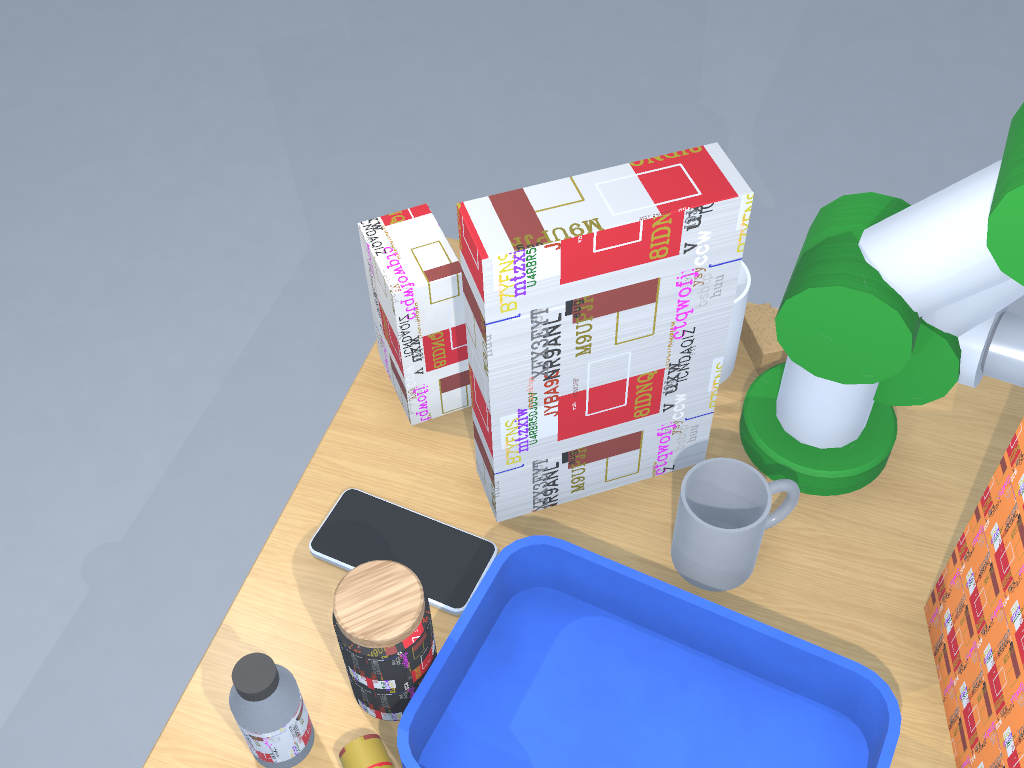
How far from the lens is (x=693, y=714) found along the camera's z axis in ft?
2.829

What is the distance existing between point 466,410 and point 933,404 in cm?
43.2

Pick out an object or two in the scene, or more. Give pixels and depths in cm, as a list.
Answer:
- box (599,324): 82.7 cm

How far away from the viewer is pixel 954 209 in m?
0.779

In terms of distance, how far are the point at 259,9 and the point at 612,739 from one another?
2252 millimetres

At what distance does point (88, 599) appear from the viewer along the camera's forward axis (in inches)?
65.86

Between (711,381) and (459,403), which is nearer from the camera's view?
(711,381)

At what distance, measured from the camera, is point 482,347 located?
2.701 feet

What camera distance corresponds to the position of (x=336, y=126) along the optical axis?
2381mm

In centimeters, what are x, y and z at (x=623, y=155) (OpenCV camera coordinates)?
(22.5, -46.2, 230.1)

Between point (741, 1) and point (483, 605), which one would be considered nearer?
point (483, 605)

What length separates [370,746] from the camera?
0.822 metres

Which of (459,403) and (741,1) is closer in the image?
(459,403)

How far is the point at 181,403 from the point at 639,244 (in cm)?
130.6

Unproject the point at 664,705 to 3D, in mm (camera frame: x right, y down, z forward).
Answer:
(116, 245, 867)

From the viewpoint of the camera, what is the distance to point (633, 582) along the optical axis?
0.867m

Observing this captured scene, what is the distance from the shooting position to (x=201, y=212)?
221.6 centimetres

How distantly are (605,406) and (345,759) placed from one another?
330 millimetres
